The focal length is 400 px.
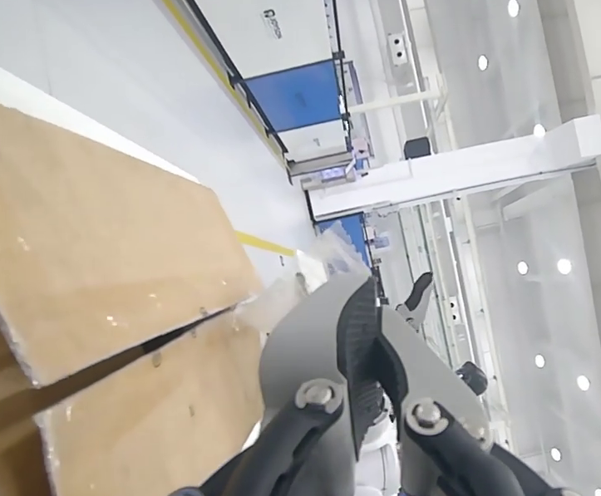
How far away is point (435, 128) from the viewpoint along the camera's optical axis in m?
8.438

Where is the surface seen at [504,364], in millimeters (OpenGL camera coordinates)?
(4524, -2549, -8012)

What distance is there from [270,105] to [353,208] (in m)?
3.463

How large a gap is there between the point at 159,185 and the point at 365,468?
33.6cm

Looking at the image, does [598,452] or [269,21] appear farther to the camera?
[598,452]

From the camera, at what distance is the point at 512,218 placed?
8.358m

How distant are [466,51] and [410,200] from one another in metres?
3.385

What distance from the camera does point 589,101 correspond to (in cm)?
658.2

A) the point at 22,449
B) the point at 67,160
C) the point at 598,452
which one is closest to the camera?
the point at 22,449

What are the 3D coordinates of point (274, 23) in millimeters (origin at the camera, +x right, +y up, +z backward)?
(-196, 1797, -3529)

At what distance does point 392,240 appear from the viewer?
9140 mm

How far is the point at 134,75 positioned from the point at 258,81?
2.275m

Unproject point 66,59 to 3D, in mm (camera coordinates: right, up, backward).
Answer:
(-863, 694, -1712)

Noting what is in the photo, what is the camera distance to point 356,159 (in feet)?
24.695

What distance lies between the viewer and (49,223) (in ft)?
0.620

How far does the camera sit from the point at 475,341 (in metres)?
8.348

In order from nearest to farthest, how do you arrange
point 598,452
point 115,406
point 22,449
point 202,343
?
point 22,449 < point 115,406 < point 202,343 < point 598,452

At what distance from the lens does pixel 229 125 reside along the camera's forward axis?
3898 mm

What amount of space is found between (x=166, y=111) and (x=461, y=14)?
801.1cm

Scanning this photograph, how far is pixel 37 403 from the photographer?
16.4 centimetres

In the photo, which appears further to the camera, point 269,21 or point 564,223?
point 564,223

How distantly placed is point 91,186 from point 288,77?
444.5cm

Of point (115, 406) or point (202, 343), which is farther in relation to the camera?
point (202, 343)
